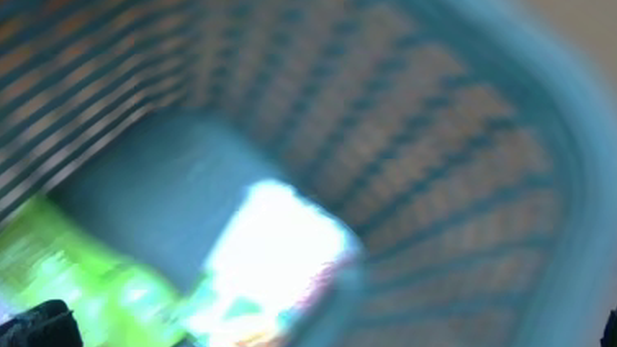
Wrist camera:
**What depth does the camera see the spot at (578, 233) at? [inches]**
Estimated at 9.2 inches.

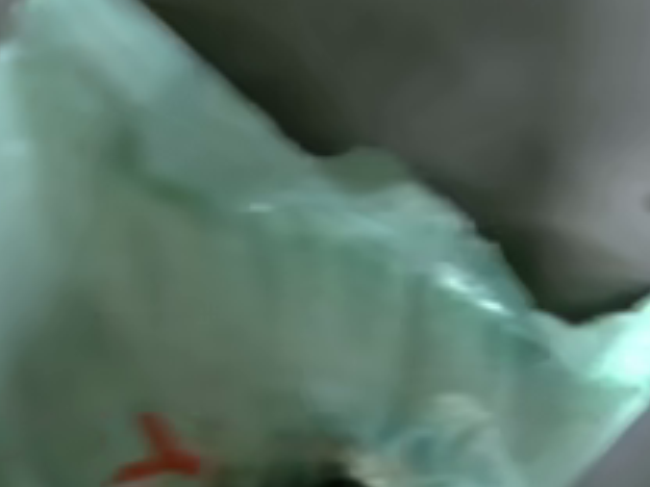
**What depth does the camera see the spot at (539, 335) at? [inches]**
Estimated at 4.3 inches.

